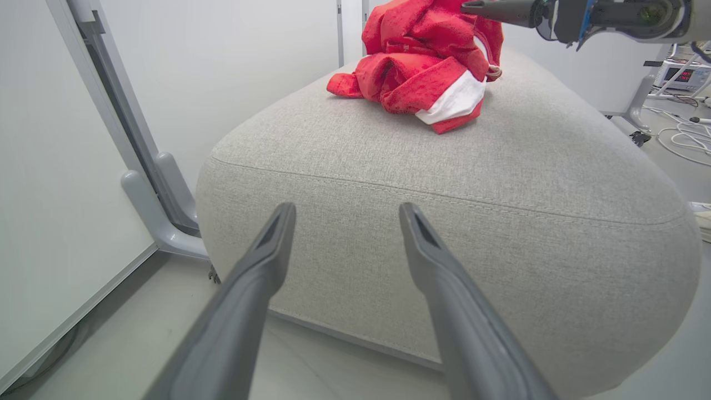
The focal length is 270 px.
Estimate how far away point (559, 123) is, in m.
0.300
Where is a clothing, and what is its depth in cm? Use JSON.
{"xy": [428, 68], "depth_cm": 28.1}
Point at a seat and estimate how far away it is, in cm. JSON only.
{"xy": [556, 211], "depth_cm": 22.1}
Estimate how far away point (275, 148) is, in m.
0.317
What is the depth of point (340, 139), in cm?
30.7
